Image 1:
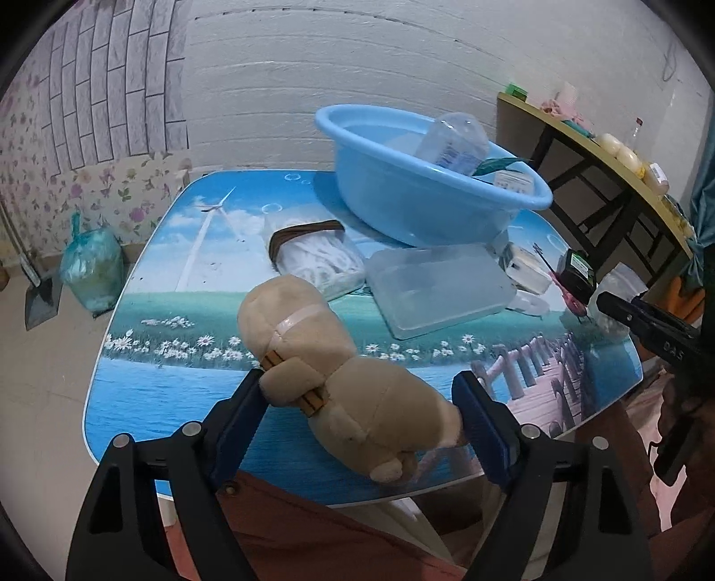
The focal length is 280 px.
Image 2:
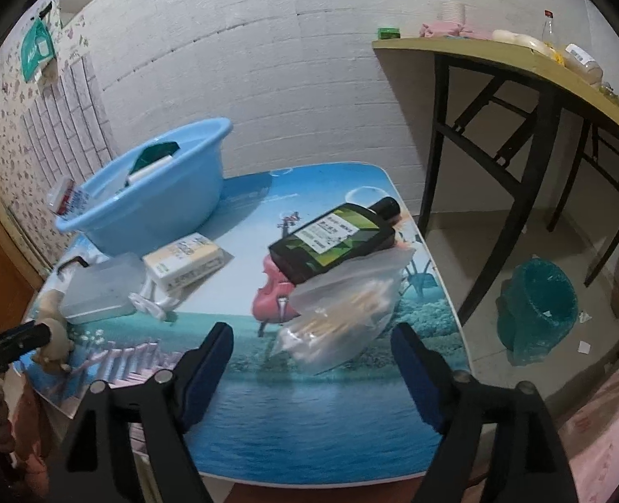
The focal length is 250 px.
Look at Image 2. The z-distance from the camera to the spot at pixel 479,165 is 31 inches.
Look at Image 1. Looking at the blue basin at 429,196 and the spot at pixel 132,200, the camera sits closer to the blue basin at 429,196.
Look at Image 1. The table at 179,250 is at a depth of 8 inches.
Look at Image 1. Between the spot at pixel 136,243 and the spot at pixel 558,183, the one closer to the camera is the spot at pixel 558,183.
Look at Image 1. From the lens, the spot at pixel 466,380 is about 4 inches away.
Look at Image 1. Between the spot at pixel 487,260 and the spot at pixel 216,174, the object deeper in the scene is the spot at pixel 216,174.
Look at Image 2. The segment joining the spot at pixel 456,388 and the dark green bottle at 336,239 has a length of 6 inches.
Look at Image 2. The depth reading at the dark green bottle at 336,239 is 8 inches.
